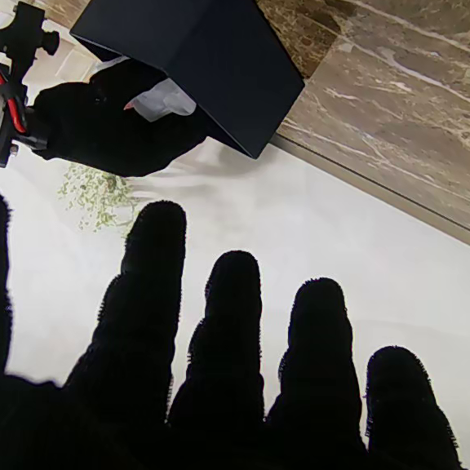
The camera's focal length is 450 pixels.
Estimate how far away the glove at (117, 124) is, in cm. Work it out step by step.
Physical size: about 8.3 cm
Opposite edges: (98, 72), (136, 175)
Apparent size = sqrt((136 - 98)^2 + (175 - 72)^2) = 110 px
Depth = focal length * physical size / apparent size = 450 * 8.3 / 110 = 34.0 cm
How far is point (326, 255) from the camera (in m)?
0.598
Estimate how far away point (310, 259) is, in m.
0.606
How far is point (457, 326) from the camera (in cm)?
51.5
